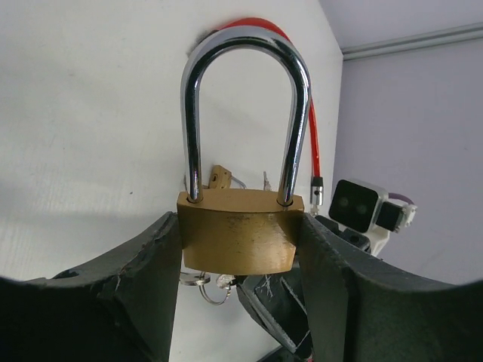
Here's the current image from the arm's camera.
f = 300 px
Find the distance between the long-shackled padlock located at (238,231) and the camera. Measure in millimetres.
Close to 129 millimetres.
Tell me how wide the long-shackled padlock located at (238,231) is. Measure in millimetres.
Maybe 45 millimetres.
